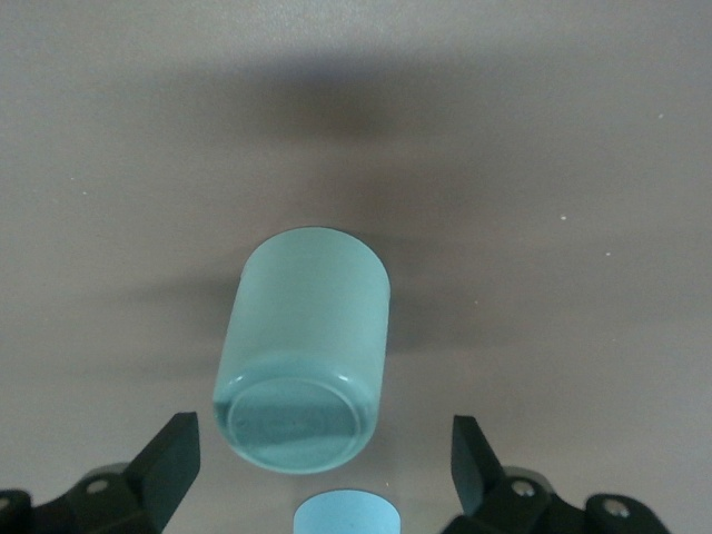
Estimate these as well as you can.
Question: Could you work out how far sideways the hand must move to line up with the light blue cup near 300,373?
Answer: Roughly 0.7 cm left.

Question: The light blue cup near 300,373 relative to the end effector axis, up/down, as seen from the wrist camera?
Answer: Target offset 3.1 cm up.

